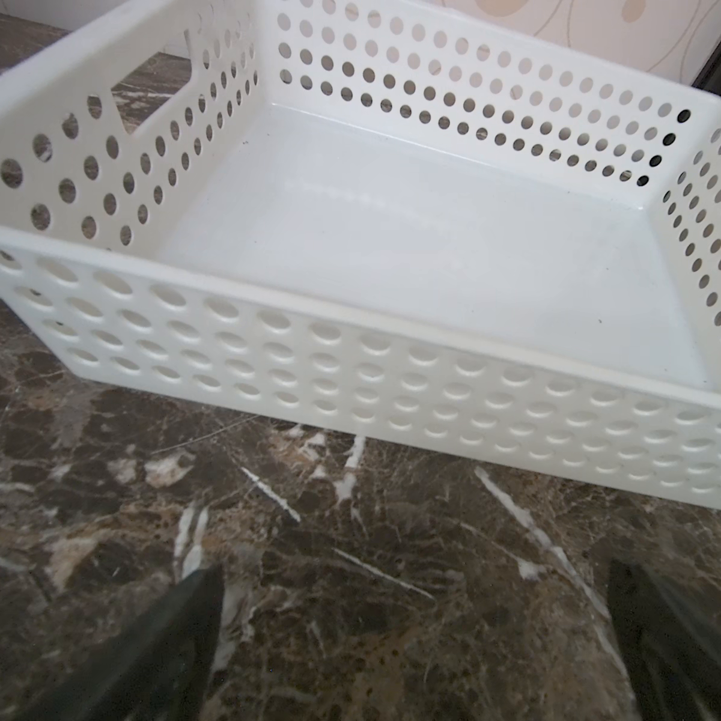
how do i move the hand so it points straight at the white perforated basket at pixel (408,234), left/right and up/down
About 0.007 m left and 0.040 m up.
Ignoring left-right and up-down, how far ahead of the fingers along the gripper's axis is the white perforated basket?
0.194 m.
